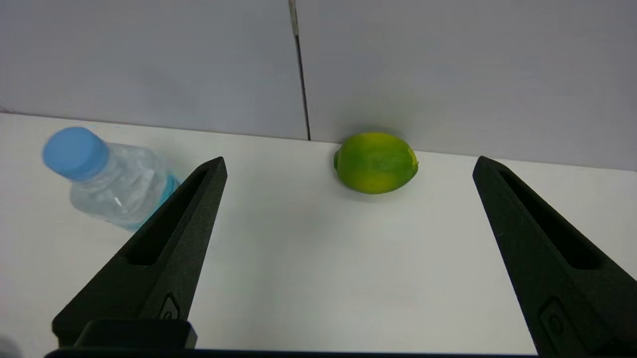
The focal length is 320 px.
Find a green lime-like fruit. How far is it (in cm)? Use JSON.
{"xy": [374, 158], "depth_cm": 31.7}
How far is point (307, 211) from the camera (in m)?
0.363
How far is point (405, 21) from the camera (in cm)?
22.5
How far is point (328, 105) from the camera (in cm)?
32.6
